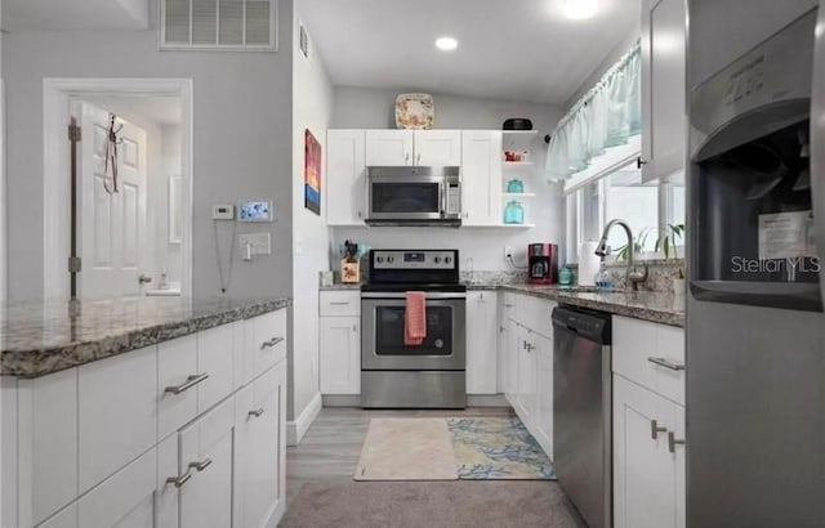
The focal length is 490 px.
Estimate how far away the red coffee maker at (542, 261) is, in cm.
416.4
